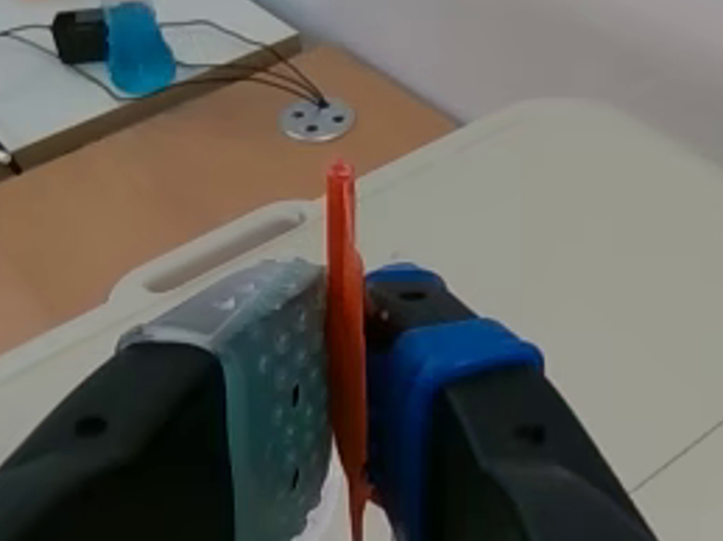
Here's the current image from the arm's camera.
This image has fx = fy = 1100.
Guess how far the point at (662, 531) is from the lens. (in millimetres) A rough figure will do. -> 482 mm.
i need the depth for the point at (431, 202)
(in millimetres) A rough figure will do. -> 664 mm.
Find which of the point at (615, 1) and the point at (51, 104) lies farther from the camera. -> The point at (51, 104).
